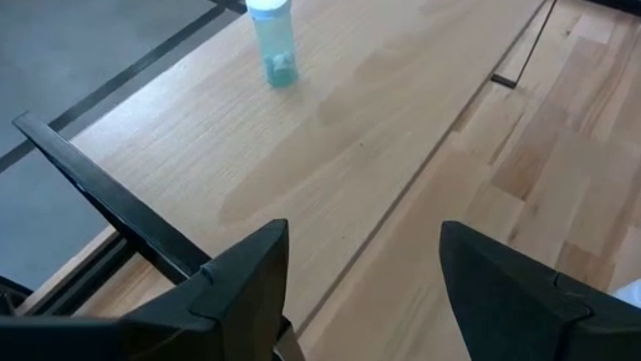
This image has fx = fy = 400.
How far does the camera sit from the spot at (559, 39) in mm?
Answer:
515
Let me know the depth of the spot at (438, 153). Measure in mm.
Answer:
423
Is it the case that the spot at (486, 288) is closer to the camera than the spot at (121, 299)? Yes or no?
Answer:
Yes
